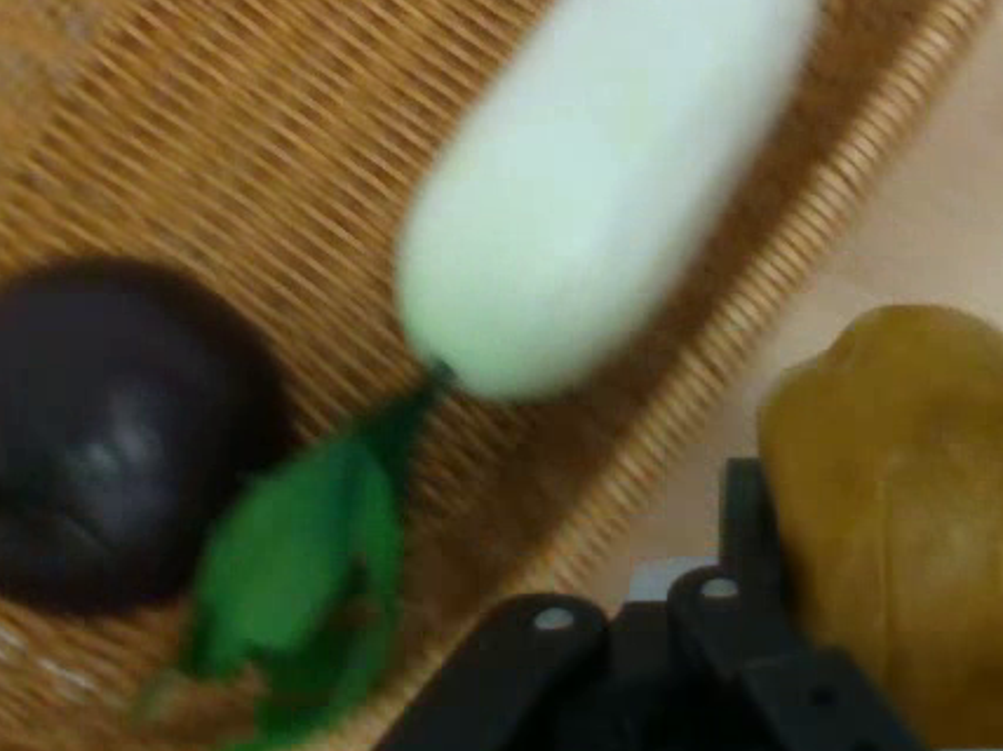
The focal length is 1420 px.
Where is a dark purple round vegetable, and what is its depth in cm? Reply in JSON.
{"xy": [97, 430], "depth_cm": 28.5}
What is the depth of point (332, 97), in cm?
37.0
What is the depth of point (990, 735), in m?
0.15
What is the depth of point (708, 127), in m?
0.30
